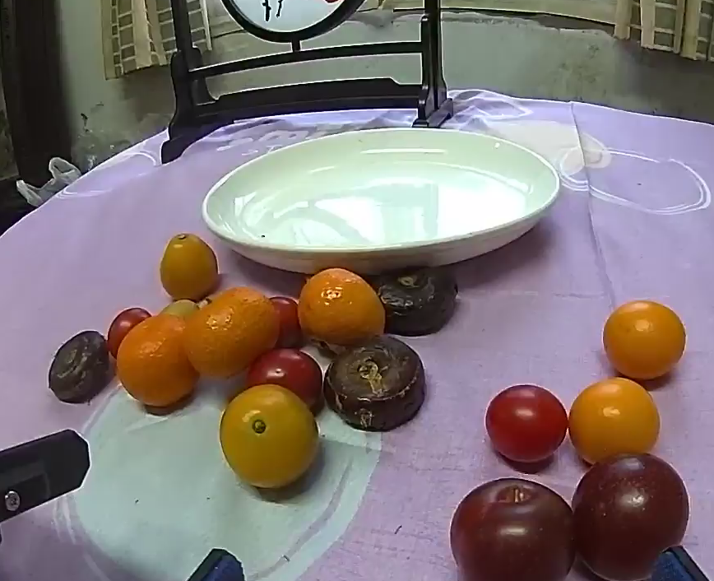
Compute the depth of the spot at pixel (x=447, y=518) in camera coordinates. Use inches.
The camera is 6.4 in from the spot at pixel (x=447, y=518).
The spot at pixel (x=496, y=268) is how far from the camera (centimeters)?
The camera is 30.3 cm from the spot at pixel (x=496, y=268).
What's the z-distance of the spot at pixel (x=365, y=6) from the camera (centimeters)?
Maybe 109.9 cm.
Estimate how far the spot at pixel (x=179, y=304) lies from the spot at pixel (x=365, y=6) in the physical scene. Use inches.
Close to 42.8 in.
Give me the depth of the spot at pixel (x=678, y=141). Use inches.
Its depth is about 19.2 in.
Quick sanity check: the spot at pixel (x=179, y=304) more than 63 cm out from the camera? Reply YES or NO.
NO.
